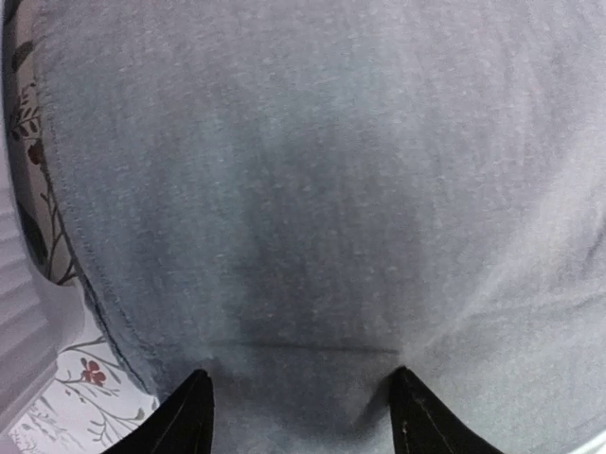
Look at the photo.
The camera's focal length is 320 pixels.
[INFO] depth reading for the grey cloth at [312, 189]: 8 cm
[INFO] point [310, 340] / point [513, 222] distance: 7 cm
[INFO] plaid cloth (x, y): no plaid cloth visible
